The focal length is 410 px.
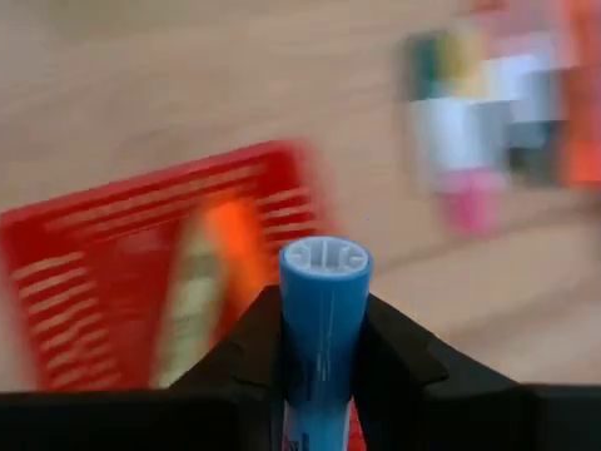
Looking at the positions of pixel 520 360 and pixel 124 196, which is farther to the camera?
pixel 520 360

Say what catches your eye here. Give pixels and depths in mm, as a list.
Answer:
- blue marker [323, 312]: 76 mm

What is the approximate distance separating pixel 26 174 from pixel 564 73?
309mm

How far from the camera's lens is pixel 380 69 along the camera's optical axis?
23.4 centimetres

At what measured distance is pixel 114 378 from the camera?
19.7 centimetres

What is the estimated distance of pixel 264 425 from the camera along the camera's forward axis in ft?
0.17

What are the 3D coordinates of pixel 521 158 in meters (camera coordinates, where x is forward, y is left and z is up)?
(0.255, -0.134, 0.041)

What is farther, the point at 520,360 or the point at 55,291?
the point at 520,360

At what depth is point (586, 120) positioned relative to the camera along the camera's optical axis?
264mm

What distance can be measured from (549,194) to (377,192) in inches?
4.53

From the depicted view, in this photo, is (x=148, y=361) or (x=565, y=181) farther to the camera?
(x=565, y=181)

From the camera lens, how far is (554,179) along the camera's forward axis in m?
0.26

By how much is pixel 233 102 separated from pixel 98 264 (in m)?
0.11

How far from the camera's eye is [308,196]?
0.22 m

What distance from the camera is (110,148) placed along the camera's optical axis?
198 mm

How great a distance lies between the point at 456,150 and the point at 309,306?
19.2 centimetres

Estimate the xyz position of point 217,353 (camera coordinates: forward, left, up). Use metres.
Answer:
(0.068, 0.014, -0.022)

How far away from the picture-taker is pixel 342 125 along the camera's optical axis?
0.23 meters
